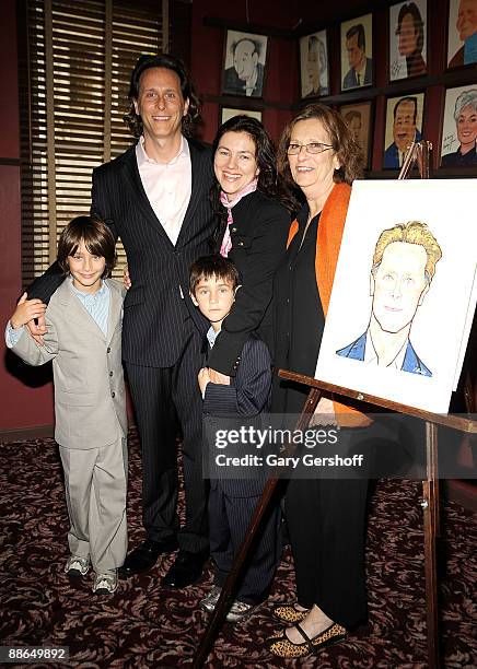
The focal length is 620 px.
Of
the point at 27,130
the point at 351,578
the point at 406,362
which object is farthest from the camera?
the point at 27,130

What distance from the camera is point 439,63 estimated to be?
323 cm

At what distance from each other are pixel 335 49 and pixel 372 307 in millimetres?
2767

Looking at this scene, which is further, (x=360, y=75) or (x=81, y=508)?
(x=360, y=75)

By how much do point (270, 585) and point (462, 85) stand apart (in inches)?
99.2

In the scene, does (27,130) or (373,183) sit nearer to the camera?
(373,183)

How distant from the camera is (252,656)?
2061mm

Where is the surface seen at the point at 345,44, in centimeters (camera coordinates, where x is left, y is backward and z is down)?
(-64, -374, -175)

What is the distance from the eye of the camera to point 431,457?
155 centimetres

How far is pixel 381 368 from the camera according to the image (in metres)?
1.62

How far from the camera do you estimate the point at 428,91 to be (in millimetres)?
3295

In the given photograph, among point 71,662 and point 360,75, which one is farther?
point 360,75

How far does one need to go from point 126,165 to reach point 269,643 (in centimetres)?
180

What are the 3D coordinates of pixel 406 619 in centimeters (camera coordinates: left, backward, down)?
(-62, -230, 106)

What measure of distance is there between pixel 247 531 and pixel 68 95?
115 inches

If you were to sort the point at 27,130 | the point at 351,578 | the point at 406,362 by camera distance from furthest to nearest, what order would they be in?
the point at 27,130, the point at 351,578, the point at 406,362

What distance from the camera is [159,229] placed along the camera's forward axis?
7.48ft

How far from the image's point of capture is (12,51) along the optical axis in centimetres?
350

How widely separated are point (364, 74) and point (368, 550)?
2.65 meters

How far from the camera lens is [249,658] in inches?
80.7

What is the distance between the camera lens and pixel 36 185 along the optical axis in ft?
12.2

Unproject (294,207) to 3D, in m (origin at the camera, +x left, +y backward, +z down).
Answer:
(-0.21, -2.33, -0.48)

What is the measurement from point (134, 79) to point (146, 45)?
1700 mm
